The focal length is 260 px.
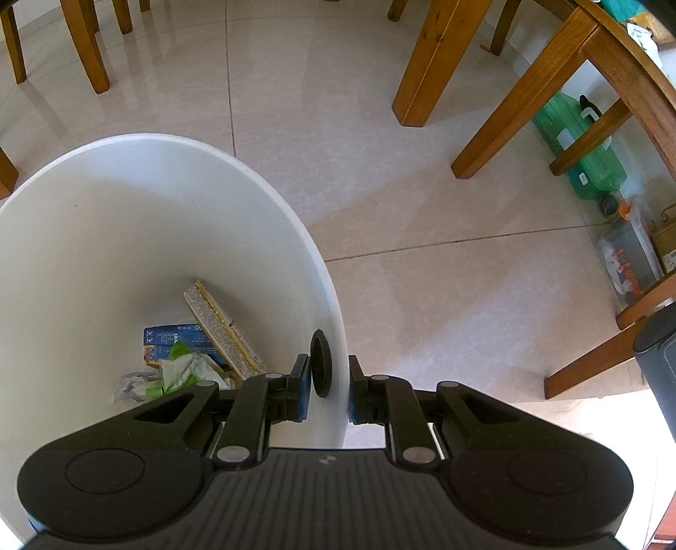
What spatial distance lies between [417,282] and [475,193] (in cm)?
26.9

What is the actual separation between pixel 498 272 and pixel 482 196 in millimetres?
175

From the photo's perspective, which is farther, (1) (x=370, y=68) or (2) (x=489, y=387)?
(1) (x=370, y=68)

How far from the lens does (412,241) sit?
44.2 cm

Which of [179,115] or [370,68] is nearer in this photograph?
[179,115]

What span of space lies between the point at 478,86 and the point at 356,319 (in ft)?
3.094

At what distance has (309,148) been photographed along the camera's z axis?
1.524 ft

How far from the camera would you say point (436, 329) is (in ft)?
1.318

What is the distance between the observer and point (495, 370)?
395 millimetres

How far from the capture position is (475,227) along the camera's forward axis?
476 millimetres

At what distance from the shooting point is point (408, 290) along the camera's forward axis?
1.360 ft

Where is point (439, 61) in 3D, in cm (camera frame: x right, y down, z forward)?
(21.1, -44.5, 37.9)

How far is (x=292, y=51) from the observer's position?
54.2 centimetres

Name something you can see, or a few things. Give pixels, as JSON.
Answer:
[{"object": "long tan carton", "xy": [224, 326]}, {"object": "green bottle", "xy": [601, 169]}, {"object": "green-and-white wrapper", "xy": [182, 368]}, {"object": "clear bag", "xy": [630, 262]}, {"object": "blue box", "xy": [169, 339]}, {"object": "dark cylinder", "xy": [659, 364]}]

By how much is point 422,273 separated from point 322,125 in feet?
1.151

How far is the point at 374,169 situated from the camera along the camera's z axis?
0.475 metres

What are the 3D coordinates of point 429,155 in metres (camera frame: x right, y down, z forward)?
(0.206, -0.279, 0.515)
